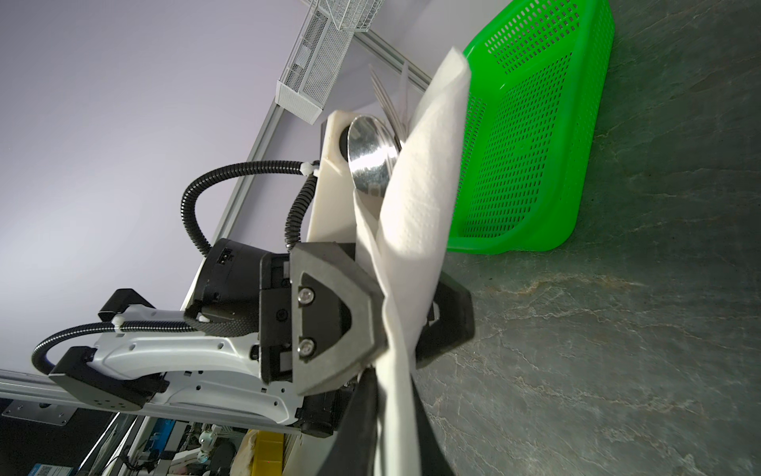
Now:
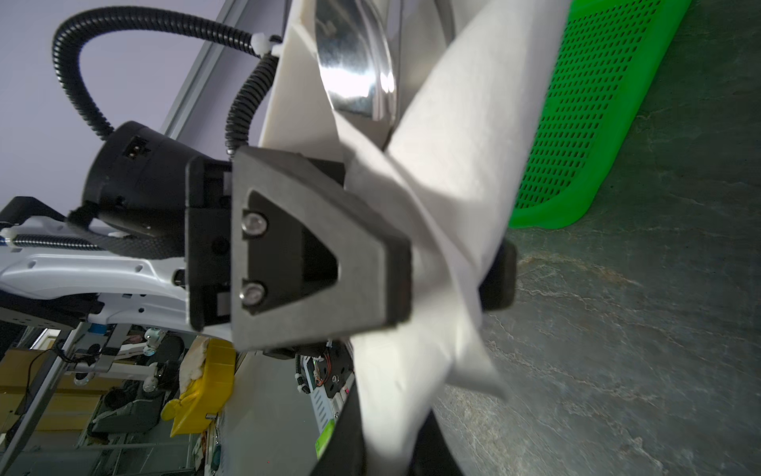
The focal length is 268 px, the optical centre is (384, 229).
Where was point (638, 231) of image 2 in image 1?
[626, 234]
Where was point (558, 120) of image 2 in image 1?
[533, 156]
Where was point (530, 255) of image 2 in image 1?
[536, 280]
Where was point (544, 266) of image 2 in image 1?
[551, 288]
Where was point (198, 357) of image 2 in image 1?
[246, 455]
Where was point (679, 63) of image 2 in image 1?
[619, 87]
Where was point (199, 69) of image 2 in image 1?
[241, 185]
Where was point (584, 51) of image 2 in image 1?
[541, 98]
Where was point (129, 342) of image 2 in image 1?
[185, 449]
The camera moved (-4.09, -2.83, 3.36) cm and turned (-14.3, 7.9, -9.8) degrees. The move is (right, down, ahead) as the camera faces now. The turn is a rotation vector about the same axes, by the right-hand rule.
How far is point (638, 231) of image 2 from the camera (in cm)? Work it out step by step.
Same point in image 1: (626, 234)
Lens distortion: small
Without the rotation = (626, 234) rotated by (14.3, -7.9, 9.8) degrees = (569, 204)
Disparity in x = 569 − 638 = -69 px
Pixels from centre = 569 − 384 = 185 px
Depth = (focal length × move right − pixels from centre × move ahead) / disparity = (268 × (-4.09) − 185 × 3.36) / (-69) = (-1096.12 − 621.6) / (-69) = -1717.72 / (-69) = 24.9 cm
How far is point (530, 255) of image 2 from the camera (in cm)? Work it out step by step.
Same point in image 1: (536, 280)
Lens distortion: small
Without the rotation = (536, 280) rotated by (14.3, -7.9, 9.8) degrees = (483, 232)
Disparity in x = 483 − 530 = -47 px
Pixels from centre = 483 − 384 = 99 px
Depth = (focal length × move right − pixels from centre × move ahead) / disparity = (268 × (-4.09) − 99 × 3.36) / (-47) = (-1096.12 − 332.64) / (-47) = -1428.76 / (-47) = 30.4 cm
